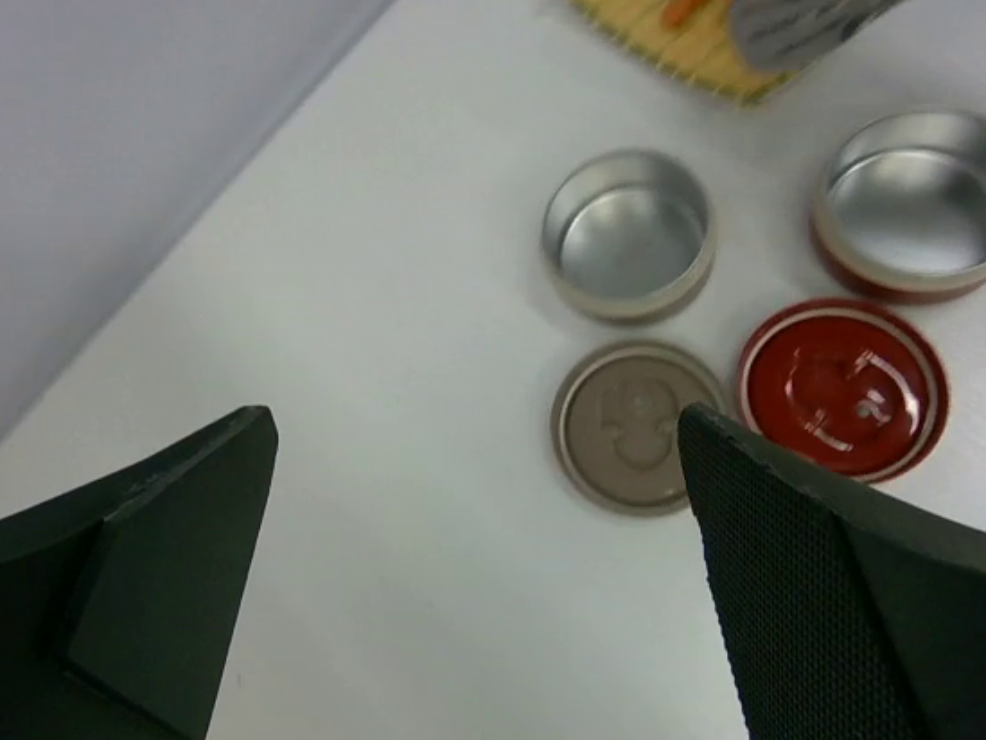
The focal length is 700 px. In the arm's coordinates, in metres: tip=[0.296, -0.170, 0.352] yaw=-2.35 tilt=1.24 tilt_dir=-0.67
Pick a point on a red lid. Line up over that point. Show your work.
Red lid: pixel (841, 381)
Spot straight below the gripper: (639, 533)
Gap right in the picture ≈ 0.130 m
Gap up in the picture ≈ 0.086 m
Picture right, in the arm's axes = (cos(yaw), sin(yaw)) = (cos(-2.35), sin(-2.35)) = (-0.703, -0.711)
Picture up, in the arm's axes = (-sin(yaw), cos(yaw)) = (0.711, -0.703)
Move = gap right * picture right + gap up * picture up = 0.130 * (-0.703, -0.711) + 0.086 * (0.711, -0.703) = (-0.030, -0.153) m
New position = tip + move = (0.296, -0.170) + (-0.030, -0.153) = (0.266, -0.323) m
Distance to move = sqrt((-0.030)^2 + (-0.153)^2) = 0.156 m
Lined up before moving (within 0.02 m)? 0.156 >= 0.02, so no
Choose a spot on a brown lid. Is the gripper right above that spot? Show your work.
Brown lid: pixel (622, 399)
Spot straight below the gripper: (639, 533)
Gap right in the picture ≈ -0.004 m
Gap up in the picture ≈ 0.086 m
Picture right, in the arm's axes = (cos(yaw), sin(yaw)) = (cos(-2.35), sin(-2.35)) = (-0.703, -0.711)
Picture up, in the arm's axes = (-sin(yaw), cos(yaw)) = (0.711, -0.703)
Move = gap right * picture right + gap up * picture up = -0.004 * (-0.703, -0.711) + 0.086 * (0.711, -0.703) = (0.064, -0.058) m
New position = tip + move = (0.296, -0.170) + (0.064, -0.058) = (0.360, -0.228) m
Distance to move = sqrt(0.064^2 + (-0.058)^2) = 0.086 m
Lined up (within 0.02 m)? 0.086 >= 0.02, so no
